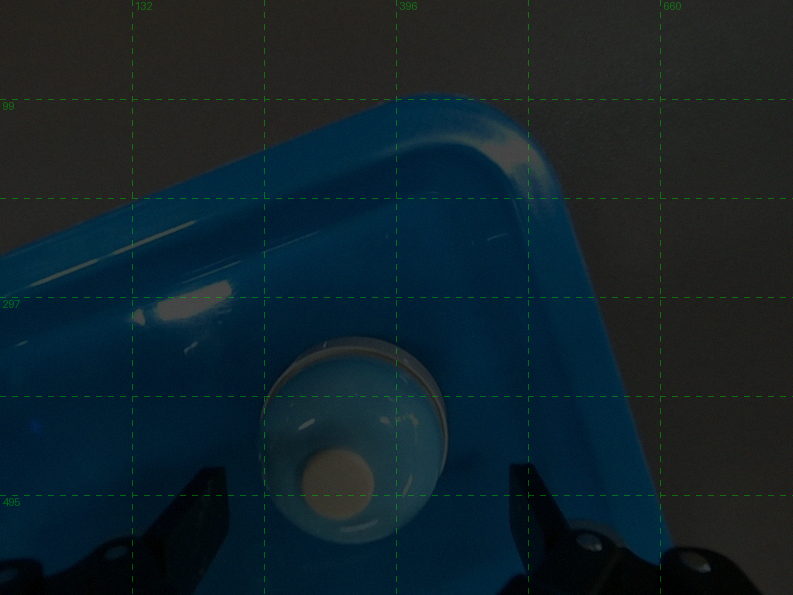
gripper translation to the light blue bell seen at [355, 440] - left 2 millimeters, up 25 millimeters and back 30 millimeters
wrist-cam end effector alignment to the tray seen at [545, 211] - right 50 millimeters and up 87 millimeters
